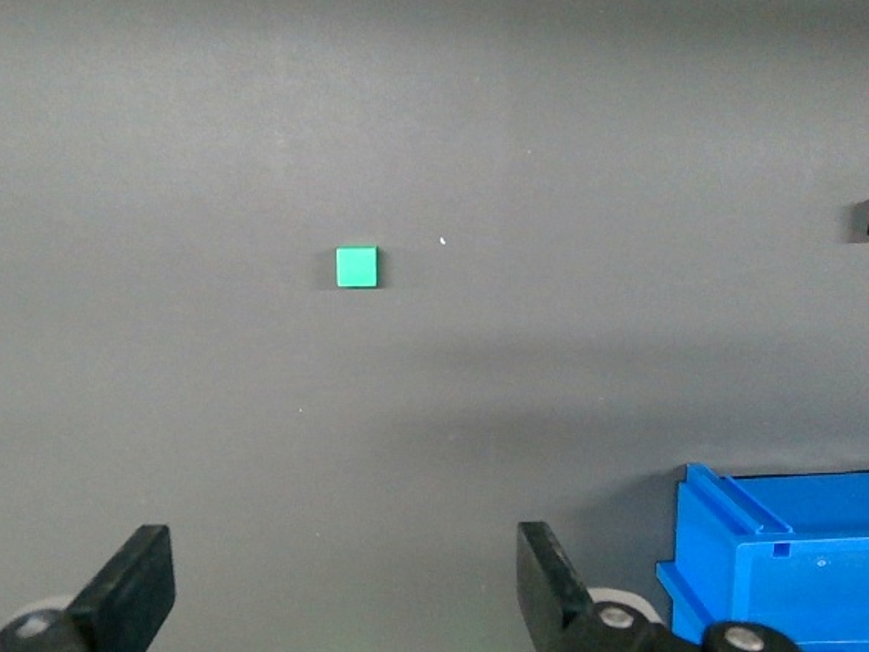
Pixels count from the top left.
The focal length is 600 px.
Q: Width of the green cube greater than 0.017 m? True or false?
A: True
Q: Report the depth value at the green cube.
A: About 0.551 m
